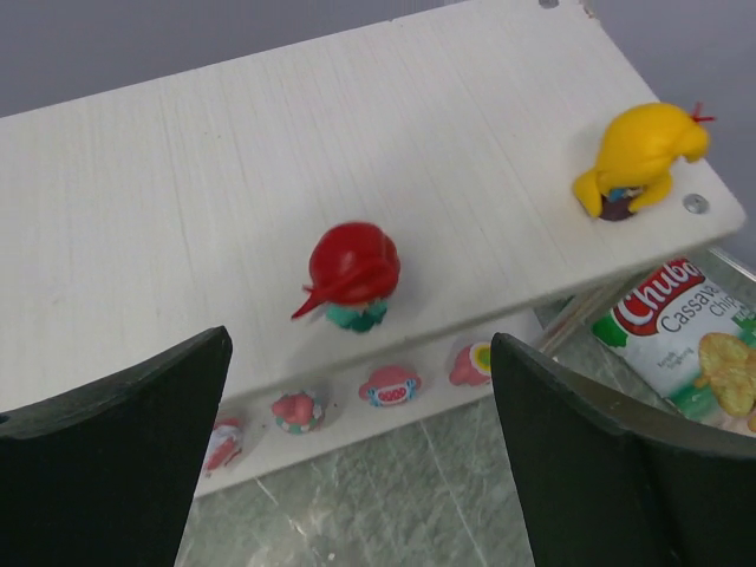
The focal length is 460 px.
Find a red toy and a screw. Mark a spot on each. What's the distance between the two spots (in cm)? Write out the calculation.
Red toy: at (356, 266), depth ≈ 16.2 cm
Screw: at (697, 206), depth ≈ 22.5 cm
Offset in the image plane ≈ 16.8 cm
Depth offset = 22.5 - 16.2 = 6.3 cm
Straight-line distance = √(offset in the image plane² + depth offset²) = √(16.8² + 6.3²) = 17.9 cm
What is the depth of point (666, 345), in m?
0.469
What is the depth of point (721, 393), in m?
0.444
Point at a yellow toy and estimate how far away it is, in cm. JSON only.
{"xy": [629, 180], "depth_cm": 19.0}
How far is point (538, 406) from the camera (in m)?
0.104
